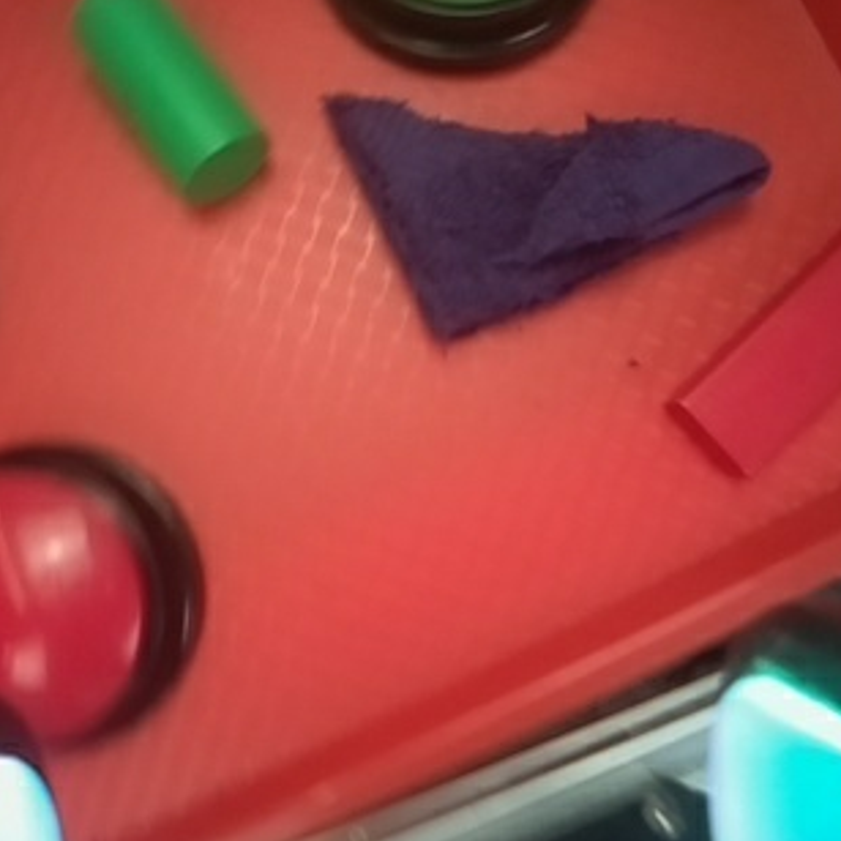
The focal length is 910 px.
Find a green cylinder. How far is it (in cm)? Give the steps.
Position in the image: (165, 86)
Edge pixels: (127, 117), (205, 58)
Span in the image = √((205 - 127)² + (117 - 58)²) = 98 px
True span ≈ 2.8 cm
Depth = focal length · true span / span in the image = 910 · 2.8 / 98 = 26.0 cm
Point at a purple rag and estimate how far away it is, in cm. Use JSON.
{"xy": [503, 222], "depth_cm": 25.5}
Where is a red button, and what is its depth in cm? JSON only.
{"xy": [17, 585], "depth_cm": 22.7}
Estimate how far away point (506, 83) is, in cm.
26.6
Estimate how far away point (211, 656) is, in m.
0.262
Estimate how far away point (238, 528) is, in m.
0.263
